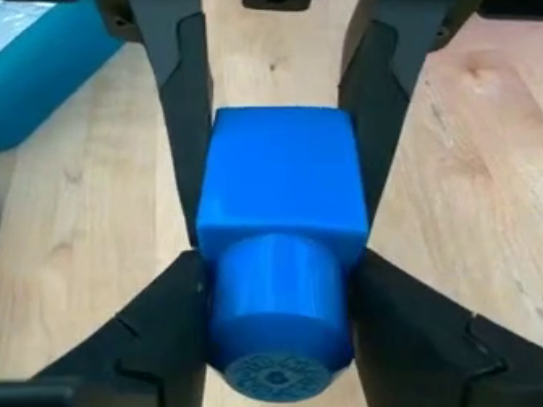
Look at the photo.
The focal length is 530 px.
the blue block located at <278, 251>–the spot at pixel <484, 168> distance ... 24 cm.
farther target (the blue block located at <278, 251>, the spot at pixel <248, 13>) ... The spot at pixel <248, 13>.
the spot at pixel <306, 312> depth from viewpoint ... 9 cm.
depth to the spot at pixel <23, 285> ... 27 cm.
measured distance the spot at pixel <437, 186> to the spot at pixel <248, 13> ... 20 cm.
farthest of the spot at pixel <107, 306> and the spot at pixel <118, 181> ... The spot at pixel <118, 181>.
